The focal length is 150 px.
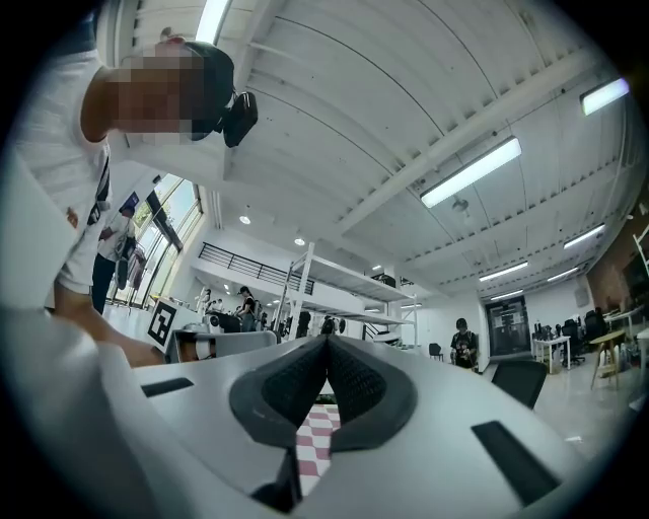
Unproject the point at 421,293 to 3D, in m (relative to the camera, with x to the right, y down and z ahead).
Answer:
(3.568, 1.260, 5.164)

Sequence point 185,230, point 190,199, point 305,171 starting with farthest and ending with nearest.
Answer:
1. point 185,230
2. point 190,199
3. point 305,171

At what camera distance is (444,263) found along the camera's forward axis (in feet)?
10.45

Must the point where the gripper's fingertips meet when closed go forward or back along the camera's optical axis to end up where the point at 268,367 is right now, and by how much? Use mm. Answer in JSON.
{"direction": "back", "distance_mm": 34}

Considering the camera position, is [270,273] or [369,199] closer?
[369,199]

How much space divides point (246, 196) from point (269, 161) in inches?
23.31

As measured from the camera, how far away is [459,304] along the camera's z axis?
4.29 metres

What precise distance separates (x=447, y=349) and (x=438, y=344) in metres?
0.39

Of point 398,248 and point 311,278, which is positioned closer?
point 311,278

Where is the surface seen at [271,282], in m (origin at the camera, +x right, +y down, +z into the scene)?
(-2.785, 1.124, 7.413)

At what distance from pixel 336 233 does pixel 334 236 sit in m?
0.06

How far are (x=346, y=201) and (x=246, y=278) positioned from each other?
21.325ft

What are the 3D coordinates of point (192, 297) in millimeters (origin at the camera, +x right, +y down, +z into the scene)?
(-6840, 1910, 6200)

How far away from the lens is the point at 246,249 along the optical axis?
7137mm

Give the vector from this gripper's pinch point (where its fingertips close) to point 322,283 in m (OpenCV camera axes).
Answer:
(-0.047, 0.298, 2.176)

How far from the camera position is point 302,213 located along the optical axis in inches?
94.15

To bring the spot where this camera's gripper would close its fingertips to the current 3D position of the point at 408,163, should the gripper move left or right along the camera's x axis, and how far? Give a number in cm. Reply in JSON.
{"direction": "right", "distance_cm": 94.0}

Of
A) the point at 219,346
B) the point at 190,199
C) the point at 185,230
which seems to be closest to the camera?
the point at 219,346

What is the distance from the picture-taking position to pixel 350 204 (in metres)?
2.22

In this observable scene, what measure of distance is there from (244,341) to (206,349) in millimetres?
52

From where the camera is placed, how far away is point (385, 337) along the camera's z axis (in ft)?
6.10

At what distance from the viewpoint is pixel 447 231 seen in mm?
2277

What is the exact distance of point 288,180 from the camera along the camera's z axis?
199.1 cm

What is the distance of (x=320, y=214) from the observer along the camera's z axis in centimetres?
252.1

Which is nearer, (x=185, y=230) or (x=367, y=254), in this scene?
(x=367, y=254)

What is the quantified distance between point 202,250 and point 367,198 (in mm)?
7667

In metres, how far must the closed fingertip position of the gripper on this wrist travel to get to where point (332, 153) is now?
1.94
